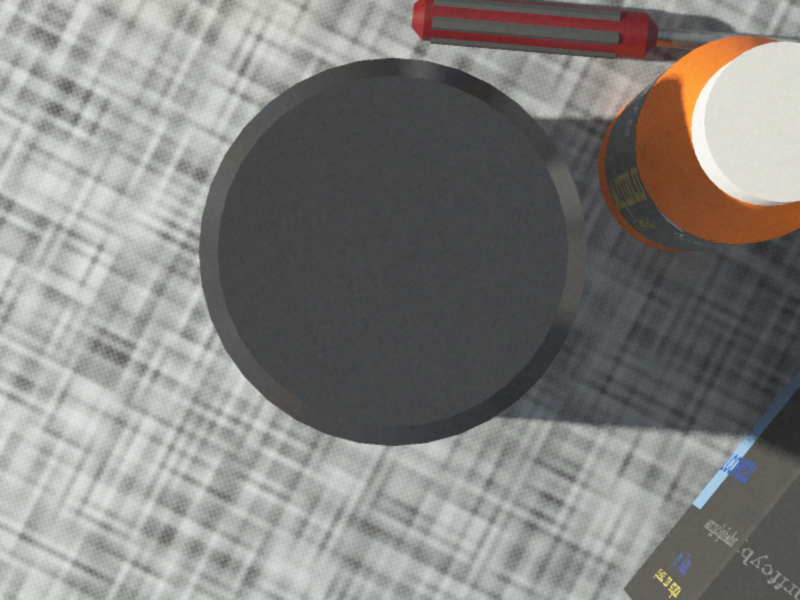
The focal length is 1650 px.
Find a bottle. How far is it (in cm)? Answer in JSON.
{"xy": [709, 149], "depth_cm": 30.8}
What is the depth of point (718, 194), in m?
0.327
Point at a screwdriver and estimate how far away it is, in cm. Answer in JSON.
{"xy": [553, 28], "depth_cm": 40.7}
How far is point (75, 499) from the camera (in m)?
0.420
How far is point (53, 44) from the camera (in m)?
0.420
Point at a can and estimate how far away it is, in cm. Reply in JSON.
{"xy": [392, 251], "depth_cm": 31.0}
